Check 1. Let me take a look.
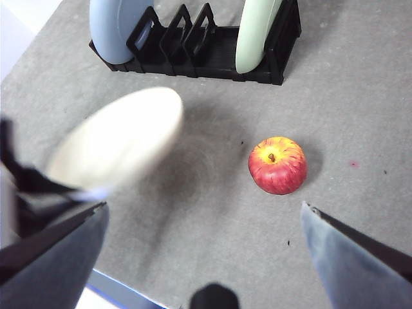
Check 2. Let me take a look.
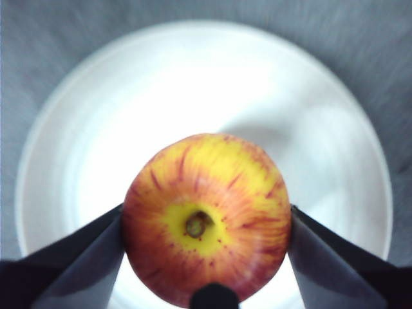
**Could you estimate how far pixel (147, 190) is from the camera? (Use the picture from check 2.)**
4.2 inches

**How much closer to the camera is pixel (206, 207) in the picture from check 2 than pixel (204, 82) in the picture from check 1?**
17.4 inches

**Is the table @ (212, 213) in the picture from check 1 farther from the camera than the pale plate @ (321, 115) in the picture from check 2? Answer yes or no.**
Yes

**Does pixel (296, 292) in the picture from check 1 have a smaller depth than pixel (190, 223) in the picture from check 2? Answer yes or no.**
No

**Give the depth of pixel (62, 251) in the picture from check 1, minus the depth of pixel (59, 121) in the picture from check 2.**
-3.1 inches

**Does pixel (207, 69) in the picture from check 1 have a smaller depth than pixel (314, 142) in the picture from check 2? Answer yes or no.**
No

